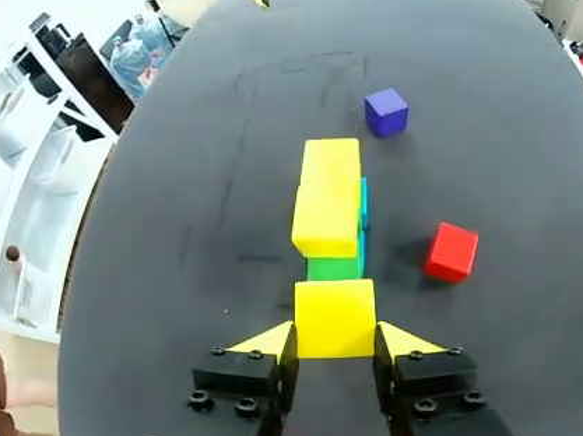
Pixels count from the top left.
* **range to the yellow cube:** 0.103 metres
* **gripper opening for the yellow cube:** 0.029 metres
